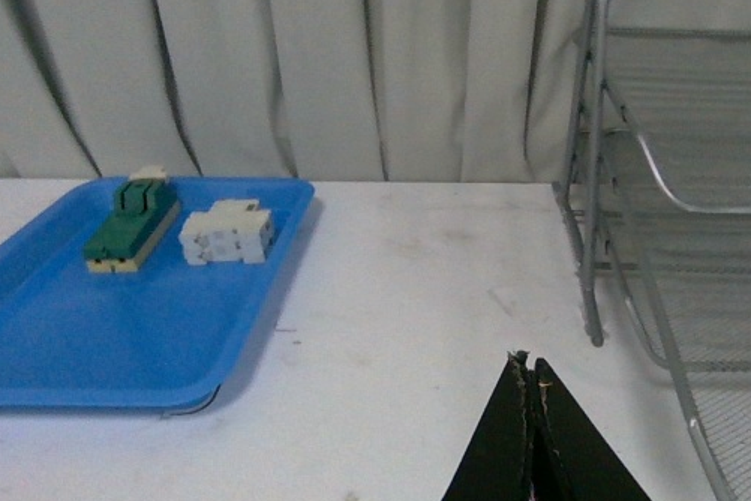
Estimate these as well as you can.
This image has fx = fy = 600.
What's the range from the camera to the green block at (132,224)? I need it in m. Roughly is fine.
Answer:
0.57 metres.
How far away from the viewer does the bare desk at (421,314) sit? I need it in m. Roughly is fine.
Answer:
0.51 metres.
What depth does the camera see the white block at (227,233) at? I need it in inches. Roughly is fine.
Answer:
22 inches.
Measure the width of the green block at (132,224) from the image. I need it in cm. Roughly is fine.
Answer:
6 centimetres.
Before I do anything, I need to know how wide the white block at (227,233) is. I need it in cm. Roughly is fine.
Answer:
8 centimetres.
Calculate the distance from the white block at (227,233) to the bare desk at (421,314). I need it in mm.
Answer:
200 millimetres.
